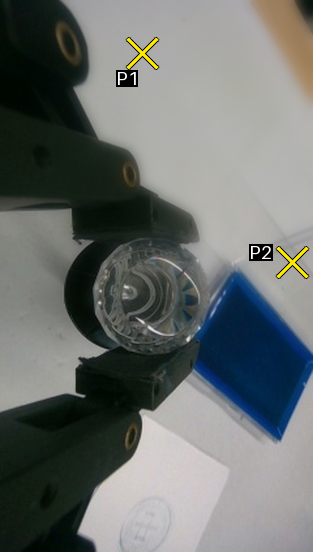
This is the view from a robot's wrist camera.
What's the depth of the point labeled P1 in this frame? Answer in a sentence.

I'd say 20.6 cm.

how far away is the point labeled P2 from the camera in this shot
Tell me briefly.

Around 28.0 cm.

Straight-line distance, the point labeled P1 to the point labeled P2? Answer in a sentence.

It's about 22.2 cm.

